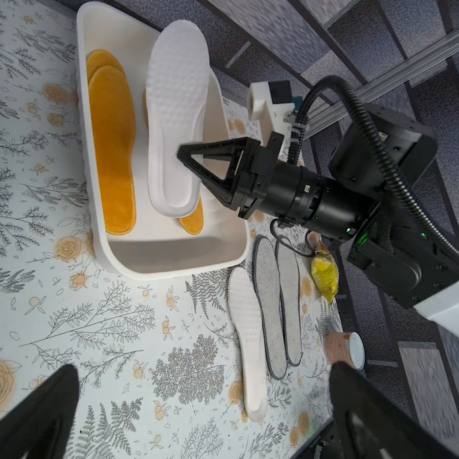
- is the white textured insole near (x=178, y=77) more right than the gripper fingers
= nope
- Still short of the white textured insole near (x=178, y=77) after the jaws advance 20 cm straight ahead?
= yep
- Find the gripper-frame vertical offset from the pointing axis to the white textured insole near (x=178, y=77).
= 9.9 cm up
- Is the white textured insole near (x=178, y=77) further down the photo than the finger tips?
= nope
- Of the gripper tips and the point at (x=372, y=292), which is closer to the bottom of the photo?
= the gripper tips
